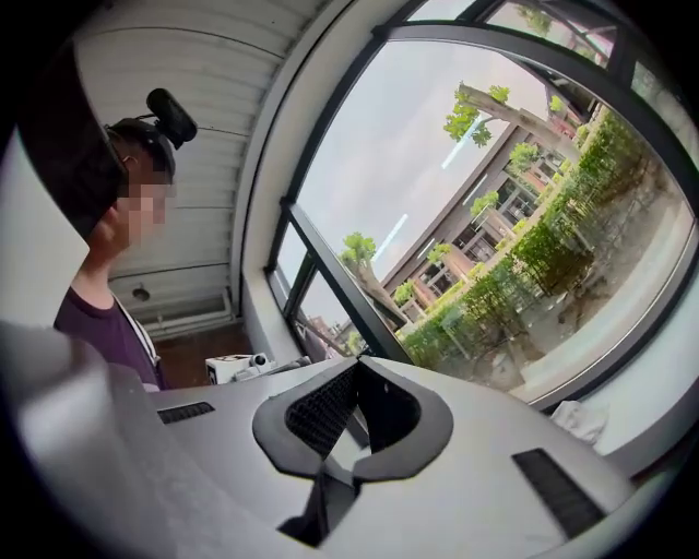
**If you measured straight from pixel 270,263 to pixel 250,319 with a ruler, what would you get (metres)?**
0.609

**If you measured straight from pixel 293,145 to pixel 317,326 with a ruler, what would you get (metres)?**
1.326

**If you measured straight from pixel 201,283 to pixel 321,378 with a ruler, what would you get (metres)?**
2.099

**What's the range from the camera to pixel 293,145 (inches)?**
37.5

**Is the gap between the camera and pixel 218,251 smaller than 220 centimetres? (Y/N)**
Y

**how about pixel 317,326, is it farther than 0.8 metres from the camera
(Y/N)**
Y

